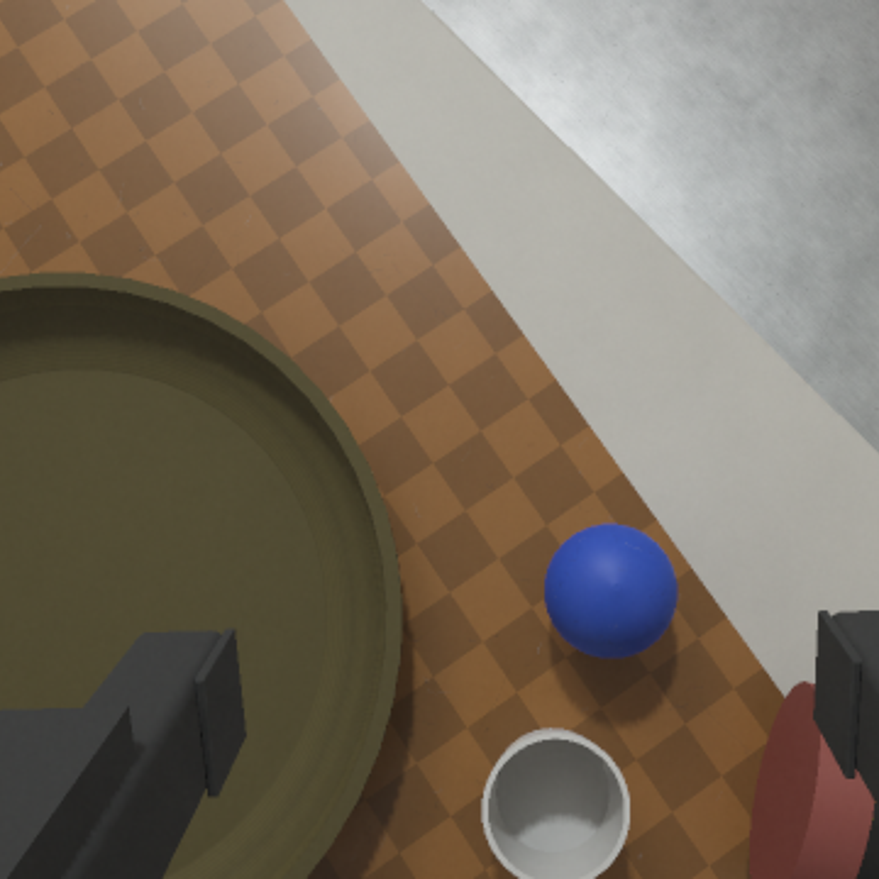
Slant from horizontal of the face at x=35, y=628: 0 deg
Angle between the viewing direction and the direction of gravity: 12 deg
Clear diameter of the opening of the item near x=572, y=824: 1.5 inches
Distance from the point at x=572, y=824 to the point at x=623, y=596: 3.0 inches
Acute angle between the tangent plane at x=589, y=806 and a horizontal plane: 1 deg
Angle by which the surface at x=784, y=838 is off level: 90 deg
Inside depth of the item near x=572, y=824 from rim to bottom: 1.3 inches
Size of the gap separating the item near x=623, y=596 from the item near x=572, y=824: 0.9 inches
